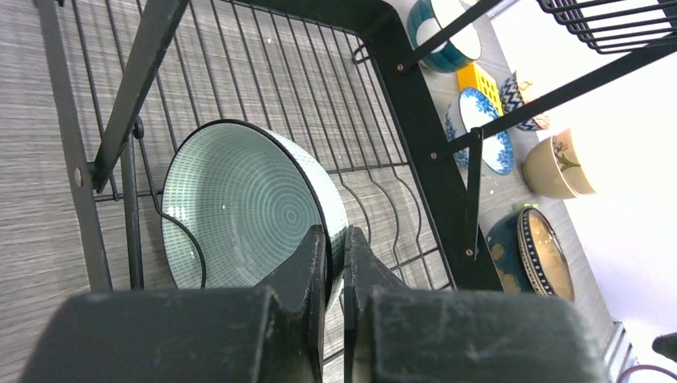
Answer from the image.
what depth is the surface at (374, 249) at Maybe 0.300 metres.
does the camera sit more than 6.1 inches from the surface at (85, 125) yes
